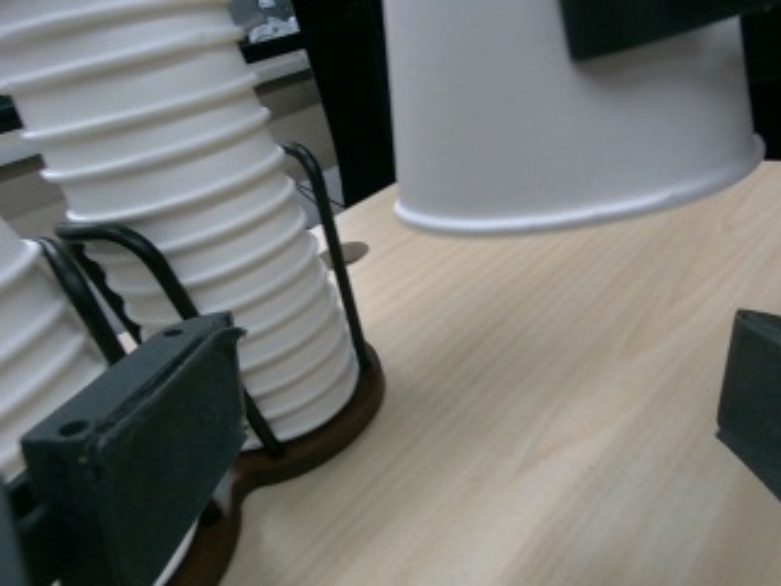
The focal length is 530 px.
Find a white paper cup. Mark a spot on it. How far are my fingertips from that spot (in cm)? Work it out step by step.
Where the fingertips would meet: pixel (484, 328), depth ~ 11.4 cm
White paper cup: pixel (547, 140), depth ~ 11.1 cm
Ahead = object depth - fingertip depth = 11.1 - 11.4 = -0.3 cm
Right of the fingertips ~ 1.3 cm
Down from the fingertips ~ -3.9 cm
Total distance = sqrt(ahead**2 + right**2 + down**2) = sqrt((-0.3)**2 + 1.3**2 + (-3.9)**2) = 4.1 cm
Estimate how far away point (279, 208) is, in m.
0.214
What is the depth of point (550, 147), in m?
0.111
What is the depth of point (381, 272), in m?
0.400
